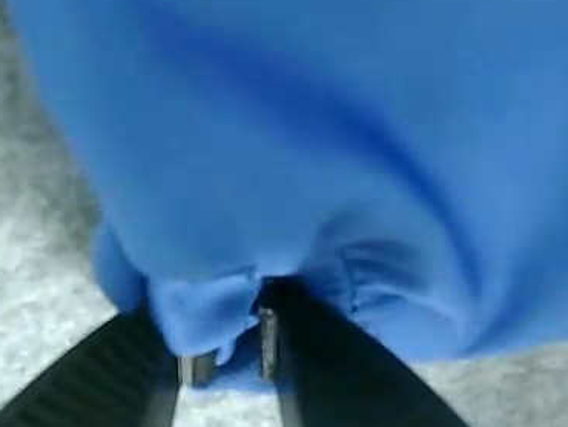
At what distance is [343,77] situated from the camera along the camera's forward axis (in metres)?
0.09

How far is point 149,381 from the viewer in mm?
100

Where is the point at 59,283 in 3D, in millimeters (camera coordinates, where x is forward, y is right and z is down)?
(109, -35, 11)

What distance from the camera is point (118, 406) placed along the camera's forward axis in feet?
0.31

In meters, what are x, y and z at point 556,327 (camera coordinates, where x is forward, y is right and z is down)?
(0.141, 0.054, 0.022)

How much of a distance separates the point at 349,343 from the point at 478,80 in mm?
44

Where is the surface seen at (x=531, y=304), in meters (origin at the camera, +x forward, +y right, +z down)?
(0.135, 0.047, 0.017)

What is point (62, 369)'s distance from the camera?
0.10 metres

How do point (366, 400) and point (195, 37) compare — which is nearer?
point (195, 37)

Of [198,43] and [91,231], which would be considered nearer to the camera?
[198,43]

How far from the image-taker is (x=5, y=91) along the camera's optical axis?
8.0 centimetres

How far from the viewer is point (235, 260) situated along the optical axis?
100mm

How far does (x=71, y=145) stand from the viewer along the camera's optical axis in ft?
0.29

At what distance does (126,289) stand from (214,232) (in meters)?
0.02

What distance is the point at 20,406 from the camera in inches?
3.61

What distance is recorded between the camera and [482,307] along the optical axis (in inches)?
5.23

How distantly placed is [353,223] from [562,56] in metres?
0.04

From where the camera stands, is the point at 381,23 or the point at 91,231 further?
the point at 91,231

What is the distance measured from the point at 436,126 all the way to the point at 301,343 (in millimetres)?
39

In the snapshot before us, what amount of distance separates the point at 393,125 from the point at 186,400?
0.261 feet

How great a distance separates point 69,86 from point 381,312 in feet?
0.24
